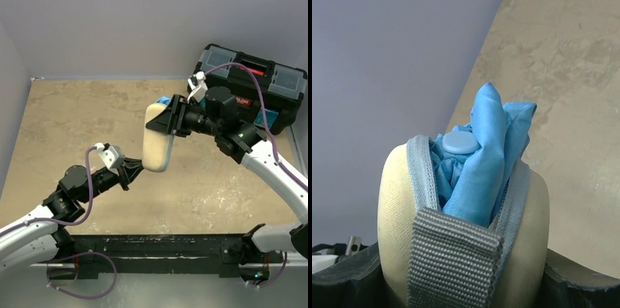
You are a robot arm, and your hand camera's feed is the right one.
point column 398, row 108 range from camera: 0.709m
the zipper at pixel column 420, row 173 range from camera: 0.090m
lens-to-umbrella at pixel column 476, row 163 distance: 0.086m
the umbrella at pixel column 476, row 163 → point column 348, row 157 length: 0.670m
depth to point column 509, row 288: 0.083m
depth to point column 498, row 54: 0.684m
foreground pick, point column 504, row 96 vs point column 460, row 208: point column 460, row 208
